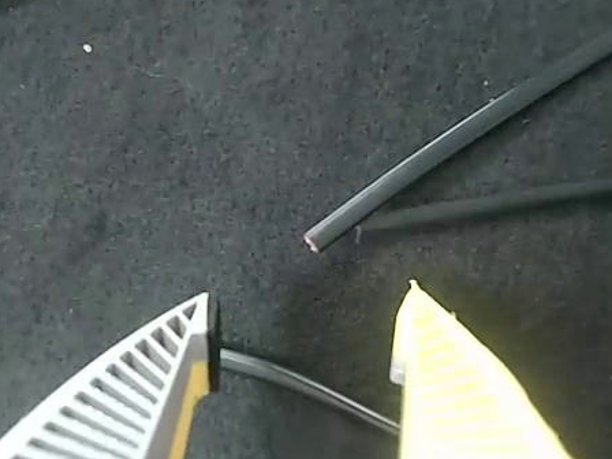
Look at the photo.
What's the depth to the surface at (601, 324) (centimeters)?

13.1 cm

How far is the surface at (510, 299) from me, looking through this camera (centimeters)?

13.3 cm

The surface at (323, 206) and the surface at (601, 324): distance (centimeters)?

6.0 cm

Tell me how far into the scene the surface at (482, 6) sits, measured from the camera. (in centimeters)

14.0 cm

